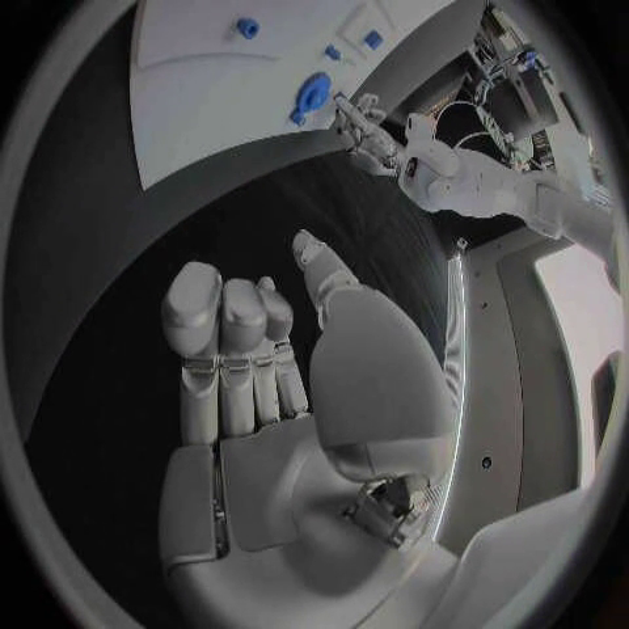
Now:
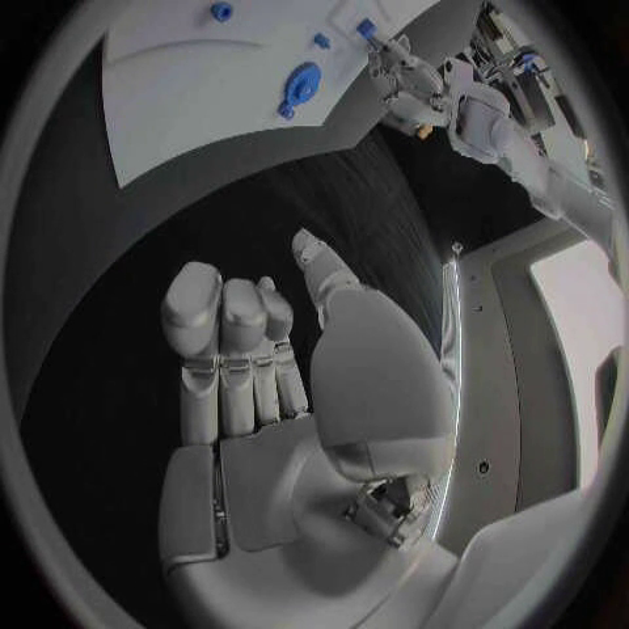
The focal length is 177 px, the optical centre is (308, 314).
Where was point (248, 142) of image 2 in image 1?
[262, 146]
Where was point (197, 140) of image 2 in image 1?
[217, 145]
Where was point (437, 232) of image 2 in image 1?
[442, 228]
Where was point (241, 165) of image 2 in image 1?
[255, 167]
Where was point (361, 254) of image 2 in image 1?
[366, 251]
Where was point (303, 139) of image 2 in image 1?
[312, 141]
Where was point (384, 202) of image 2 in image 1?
[389, 199]
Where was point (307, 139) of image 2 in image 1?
[316, 141]
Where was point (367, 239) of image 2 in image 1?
[373, 235]
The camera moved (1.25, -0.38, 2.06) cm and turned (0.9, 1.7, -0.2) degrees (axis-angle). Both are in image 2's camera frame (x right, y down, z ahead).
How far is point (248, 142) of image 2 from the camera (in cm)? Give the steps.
In image 1: (262, 146)
Lens distortion: too large to triangulate
Depth by eye: about 22.3 cm
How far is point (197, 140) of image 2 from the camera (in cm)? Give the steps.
In image 1: (217, 145)
Lens distortion: too large to triangulate
Depth by eye: about 14.6 cm
